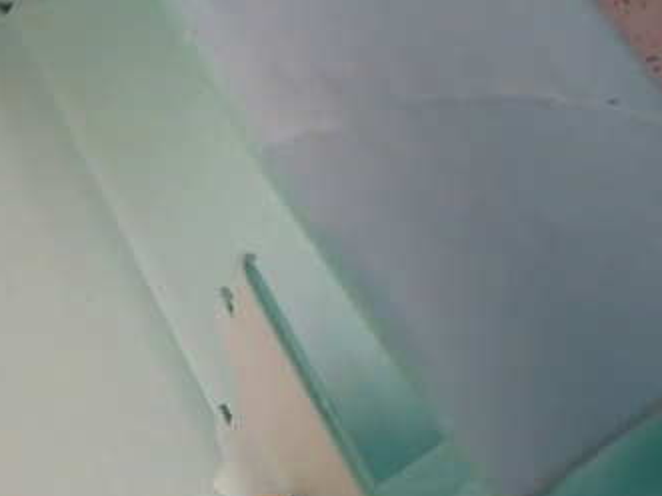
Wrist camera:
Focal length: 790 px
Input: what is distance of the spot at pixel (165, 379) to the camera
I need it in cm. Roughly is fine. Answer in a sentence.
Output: In camera coordinates, the spot at pixel (165, 379) has a depth of 18 centimeters.
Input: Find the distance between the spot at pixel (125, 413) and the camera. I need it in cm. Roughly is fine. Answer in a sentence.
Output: From the viewpoint of this photo, the spot at pixel (125, 413) is 17 centimeters away.
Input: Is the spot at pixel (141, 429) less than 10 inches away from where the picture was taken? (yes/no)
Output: Yes.
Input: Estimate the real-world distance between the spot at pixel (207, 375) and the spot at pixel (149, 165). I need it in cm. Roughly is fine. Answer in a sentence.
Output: The actual distance between the spot at pixel (207, 375) and the spot at pixel (149, 165) is close to 5 centimeters.
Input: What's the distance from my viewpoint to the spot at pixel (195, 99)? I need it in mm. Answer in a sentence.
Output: The spot at pixel (195, 99) appears at a camera distance of 190 millimeters.
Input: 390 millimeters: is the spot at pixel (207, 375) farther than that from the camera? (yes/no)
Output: No.
